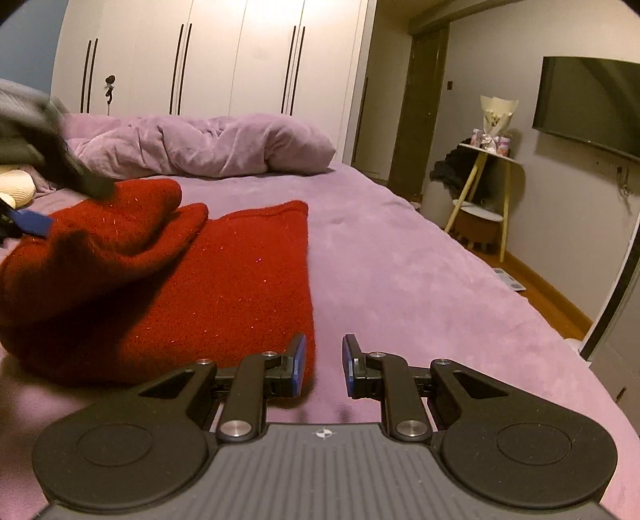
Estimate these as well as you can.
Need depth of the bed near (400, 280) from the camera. I'd estimate 0.34 metres.
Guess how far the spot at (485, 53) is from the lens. Close to 1.73 metres.
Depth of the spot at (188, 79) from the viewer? About 1.58 metres from the camera.
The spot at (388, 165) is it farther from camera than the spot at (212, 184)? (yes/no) yes
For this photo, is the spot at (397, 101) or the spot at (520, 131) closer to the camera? The spot at (520, 131).
